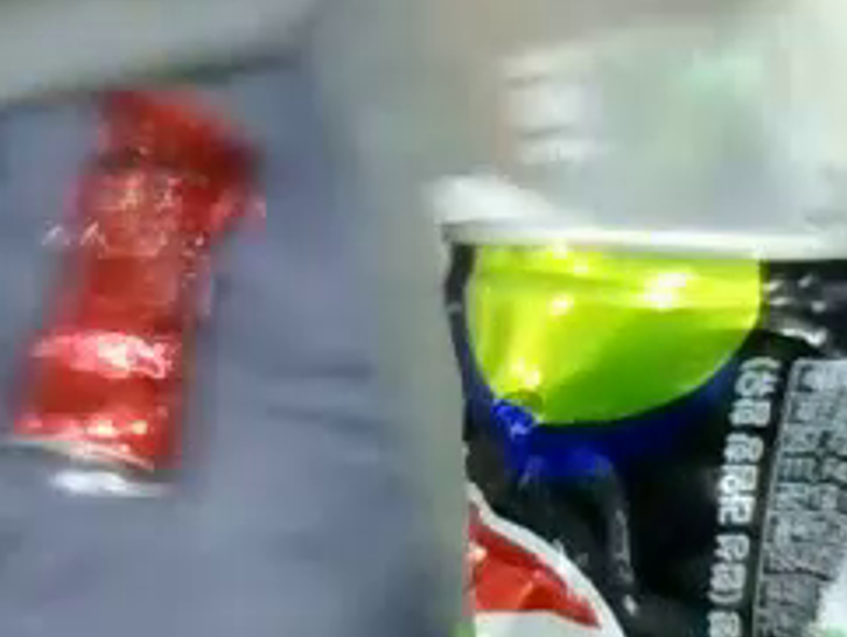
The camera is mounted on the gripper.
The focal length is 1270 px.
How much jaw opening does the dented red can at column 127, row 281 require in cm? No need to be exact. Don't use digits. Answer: Five centimetres
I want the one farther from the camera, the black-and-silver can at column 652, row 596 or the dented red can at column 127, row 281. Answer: The dented red can
